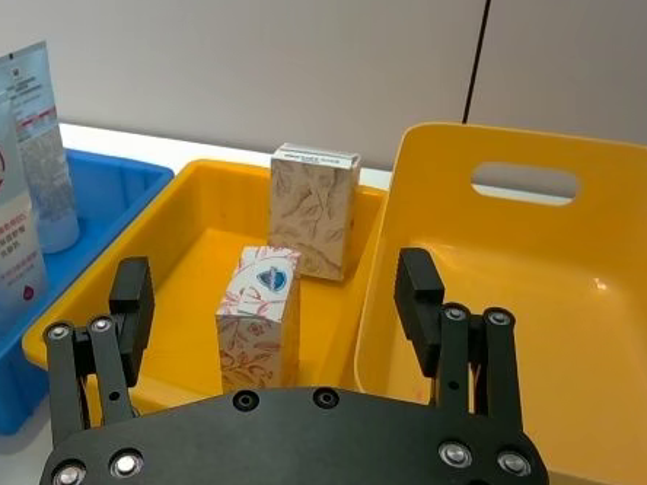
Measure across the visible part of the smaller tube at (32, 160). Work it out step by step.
Physical span ≈ 15.5 cm
Edges: (6, 55), (55, 252)
Apparent span = √((55 - 6)² + (252 - 55)²) = 203 px
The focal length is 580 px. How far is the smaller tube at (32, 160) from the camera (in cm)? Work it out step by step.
Distance from the camera = focal length · physical span / apparent span = 580 · 15.5 / 203 = 44.3 cm
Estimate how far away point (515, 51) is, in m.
0.478
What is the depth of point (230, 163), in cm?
47.1
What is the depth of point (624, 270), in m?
0.421
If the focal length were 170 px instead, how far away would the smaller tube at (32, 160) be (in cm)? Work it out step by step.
Distance from the camera = focal length · physical span / apparent span = 170 · 15.5 / 203 = 13.0 cm
